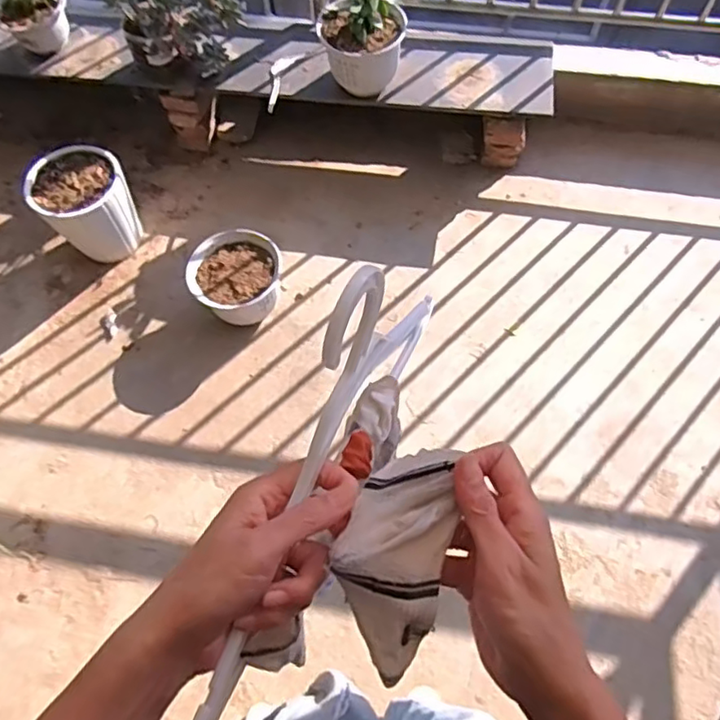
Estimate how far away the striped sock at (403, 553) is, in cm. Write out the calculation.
Edges: (444, 448), (387, 688)
Real span ≈ 14.4 cm
Apparent span = √((444 - 387)² + (688 - 448)²) = 247 px
Focal length ≈ 600 px
Depth = focal length × real span / apparent span = 600 × 14.4 / 247 = 35.0 cm
